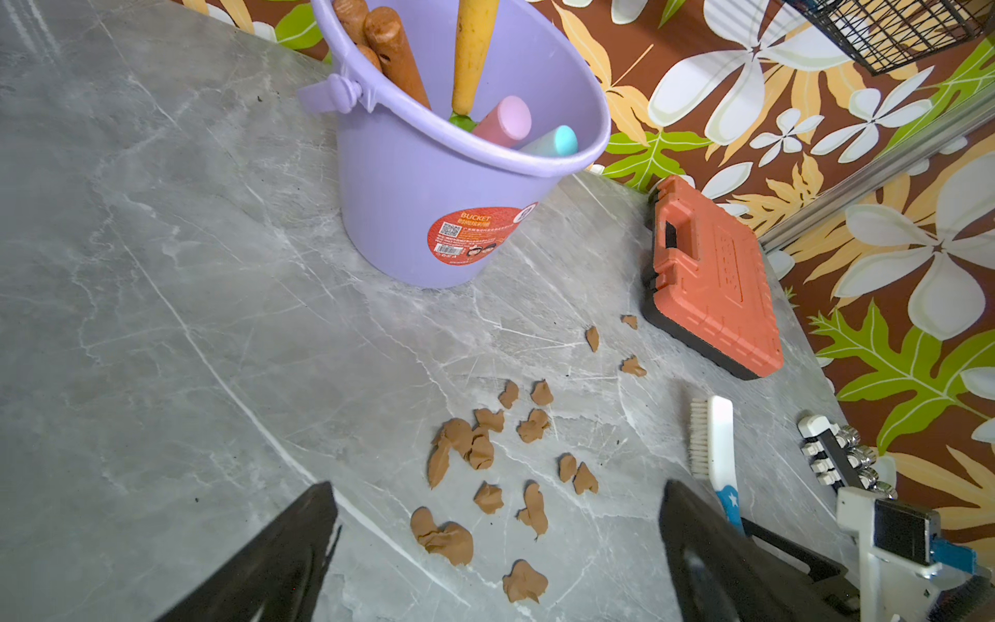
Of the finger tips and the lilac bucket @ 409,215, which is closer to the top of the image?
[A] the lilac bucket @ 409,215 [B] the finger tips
[A]

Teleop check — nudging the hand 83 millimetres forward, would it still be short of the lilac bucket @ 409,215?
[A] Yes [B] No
[A]

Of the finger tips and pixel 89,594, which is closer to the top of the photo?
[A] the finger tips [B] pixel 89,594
[A]

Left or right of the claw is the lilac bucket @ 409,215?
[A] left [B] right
[A]

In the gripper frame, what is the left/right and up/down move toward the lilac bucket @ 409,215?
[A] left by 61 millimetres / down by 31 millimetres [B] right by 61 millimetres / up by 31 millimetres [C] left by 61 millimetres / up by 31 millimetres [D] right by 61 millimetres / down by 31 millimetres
[C]

